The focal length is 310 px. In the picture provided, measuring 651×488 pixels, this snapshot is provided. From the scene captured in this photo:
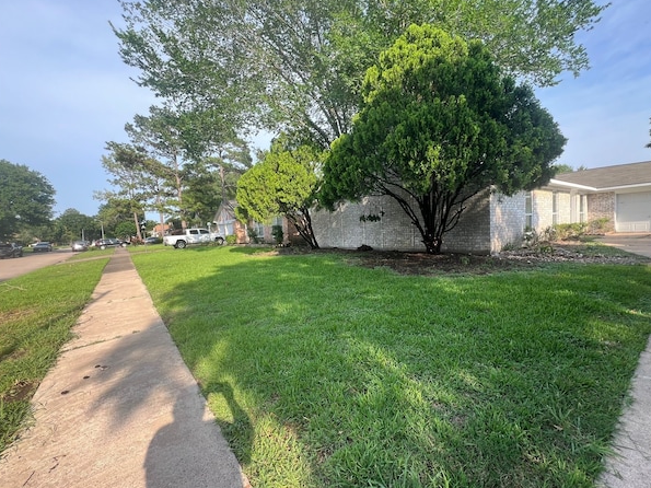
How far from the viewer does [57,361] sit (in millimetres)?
3616

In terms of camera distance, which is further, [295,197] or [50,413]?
[295,197]

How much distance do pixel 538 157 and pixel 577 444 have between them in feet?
21.0

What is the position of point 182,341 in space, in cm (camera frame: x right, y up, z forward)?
(-178, -122, 385)

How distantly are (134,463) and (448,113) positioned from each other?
22.4 feet

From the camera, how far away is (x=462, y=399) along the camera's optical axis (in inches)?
82.3

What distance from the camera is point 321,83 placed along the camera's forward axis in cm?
1084

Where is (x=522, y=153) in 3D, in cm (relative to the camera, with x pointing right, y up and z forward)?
(395, 180, 604)

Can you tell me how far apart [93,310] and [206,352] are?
4.14m

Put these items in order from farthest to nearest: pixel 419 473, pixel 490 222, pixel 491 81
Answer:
pixel 490 222 > pixel 491 81 > pixel 419 473

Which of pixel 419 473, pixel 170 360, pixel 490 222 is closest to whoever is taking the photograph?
pixel 419 473

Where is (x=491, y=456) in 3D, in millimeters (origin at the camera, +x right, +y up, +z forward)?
(893, -1142, 1610)

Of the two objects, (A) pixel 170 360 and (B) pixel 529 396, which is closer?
(B) pixel 529 396

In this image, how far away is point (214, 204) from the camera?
32.7 meters

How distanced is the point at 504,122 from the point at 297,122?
765 centimetres

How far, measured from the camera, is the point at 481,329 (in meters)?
3.26

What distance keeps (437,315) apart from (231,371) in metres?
2.46

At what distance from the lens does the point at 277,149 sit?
12.6m

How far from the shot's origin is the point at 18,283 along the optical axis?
10089 millimetres

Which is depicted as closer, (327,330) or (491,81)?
(327,330)

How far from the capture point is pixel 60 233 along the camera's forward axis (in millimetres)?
61194

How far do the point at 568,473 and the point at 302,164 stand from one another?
38.1 feet

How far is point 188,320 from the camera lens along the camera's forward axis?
4.63 m
